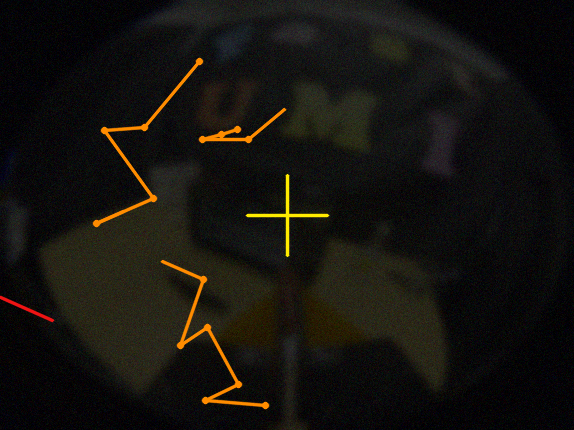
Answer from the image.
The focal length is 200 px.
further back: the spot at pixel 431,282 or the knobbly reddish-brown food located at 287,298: The spot at pixel 431,282.
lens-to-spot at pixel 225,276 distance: 414 mm.
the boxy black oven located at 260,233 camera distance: 557 mm.
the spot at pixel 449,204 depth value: 588 mm.
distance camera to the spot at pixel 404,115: 542 mm.
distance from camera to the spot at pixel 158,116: 653 mm.
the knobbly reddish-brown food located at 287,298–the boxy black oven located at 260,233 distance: 446 mm.
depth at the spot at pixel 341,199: 719 mm.
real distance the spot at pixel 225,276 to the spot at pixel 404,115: 868 mm.
